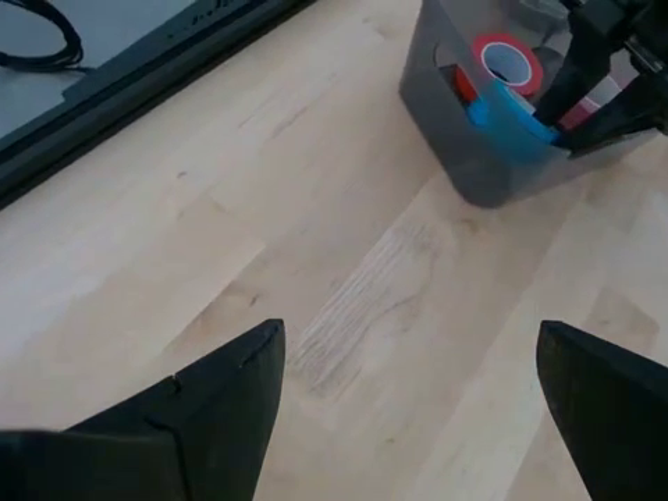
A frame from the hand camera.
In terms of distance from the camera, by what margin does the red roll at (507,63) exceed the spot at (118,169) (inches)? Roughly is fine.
3 inches
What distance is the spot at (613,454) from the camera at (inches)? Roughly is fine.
3 inches
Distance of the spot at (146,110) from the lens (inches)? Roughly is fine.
11 inches
